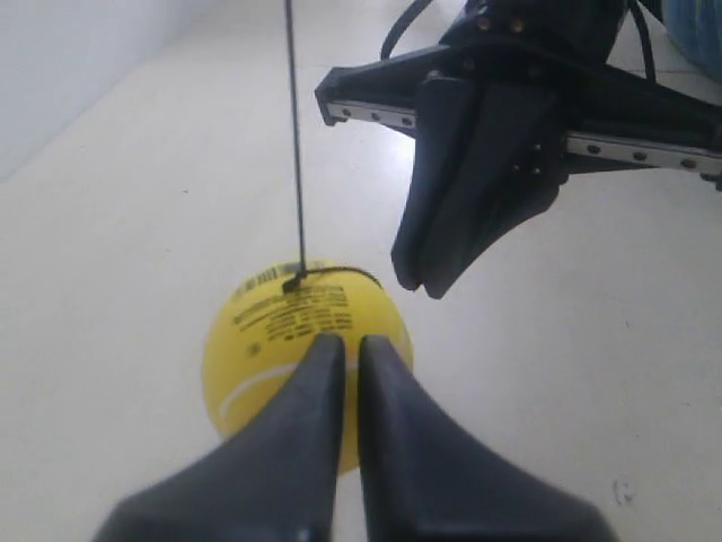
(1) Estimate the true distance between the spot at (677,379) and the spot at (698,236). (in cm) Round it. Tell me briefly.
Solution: The straight-line distance between the spot at (677,379) and the spot at (698,236) is 14 cm.
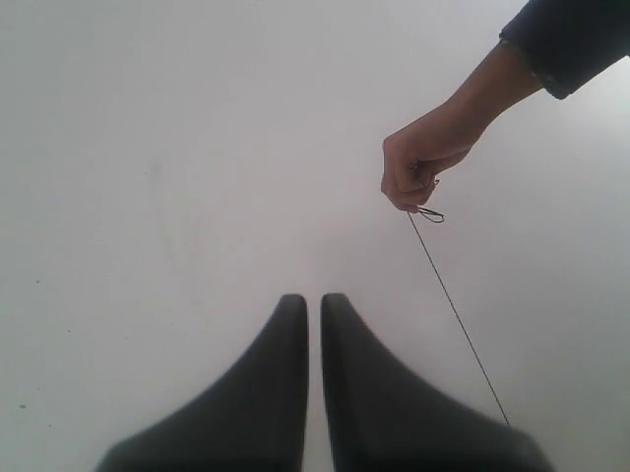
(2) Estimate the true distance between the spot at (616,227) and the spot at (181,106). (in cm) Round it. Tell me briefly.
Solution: The straight-line distance between the spot at (616,227) and the spot at (181,106) is 29 cm.
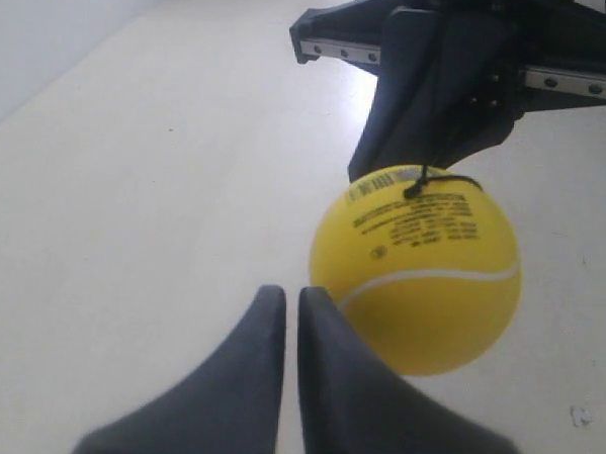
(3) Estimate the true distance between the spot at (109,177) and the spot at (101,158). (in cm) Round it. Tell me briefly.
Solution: The straight-line distance between the spot at (109,177) and the spot at (101,158) is 4 cm.
